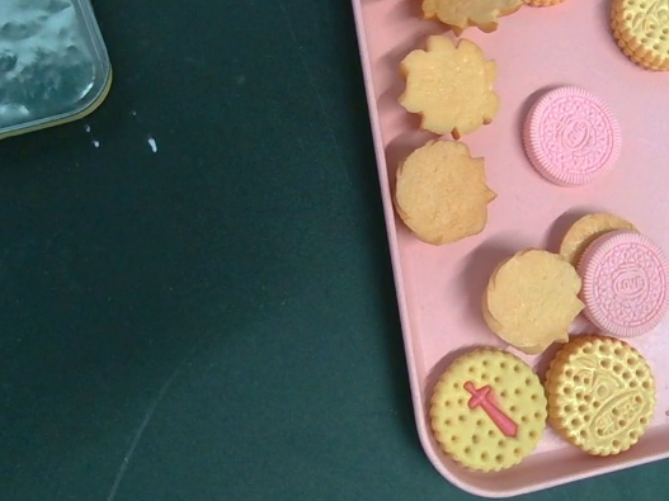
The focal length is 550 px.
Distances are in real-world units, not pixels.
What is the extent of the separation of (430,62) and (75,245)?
0.154 metres

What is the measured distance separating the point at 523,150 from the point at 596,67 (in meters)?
0.054

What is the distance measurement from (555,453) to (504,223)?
9.8 cm

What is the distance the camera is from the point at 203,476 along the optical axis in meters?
0.213

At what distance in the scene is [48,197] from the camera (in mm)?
219

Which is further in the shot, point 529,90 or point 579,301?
point 529,90

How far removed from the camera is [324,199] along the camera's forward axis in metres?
0.226

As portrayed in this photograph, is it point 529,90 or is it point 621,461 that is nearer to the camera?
point 621,461

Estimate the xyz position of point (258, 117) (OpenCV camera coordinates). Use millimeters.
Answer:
(-30, -54, 228)

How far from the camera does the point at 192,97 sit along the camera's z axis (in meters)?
0.226

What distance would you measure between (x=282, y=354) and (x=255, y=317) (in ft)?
0.058

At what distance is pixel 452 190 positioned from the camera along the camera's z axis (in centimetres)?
21.3

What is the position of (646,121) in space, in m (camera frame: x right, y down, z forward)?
(0.143, -0.060, 0.239)

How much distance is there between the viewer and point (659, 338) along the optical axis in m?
0.230

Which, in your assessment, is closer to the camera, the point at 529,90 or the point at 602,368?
the point at 602,368

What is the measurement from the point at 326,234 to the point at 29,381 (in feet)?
0.396

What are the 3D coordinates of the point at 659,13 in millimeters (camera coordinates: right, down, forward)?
(146, -107, 232)

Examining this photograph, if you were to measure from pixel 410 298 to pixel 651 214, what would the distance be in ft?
0.388

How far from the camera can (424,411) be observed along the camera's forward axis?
21.7cm

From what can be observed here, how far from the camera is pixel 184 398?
21.5 centimetres

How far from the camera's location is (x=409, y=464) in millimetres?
219
